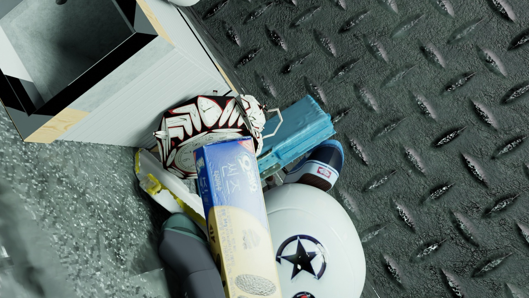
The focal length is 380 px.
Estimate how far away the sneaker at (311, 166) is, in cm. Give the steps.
Opposite edges: (336, 140), (296, 183)
Real size across the line of sight ≈ 11.7 cm
Size in the image = √((336 − 296)² + (183 − 140)²) = 59 px
Distance = focal length × real size / size in the image = 380 × 11.7 / 59 = 75.4 cm
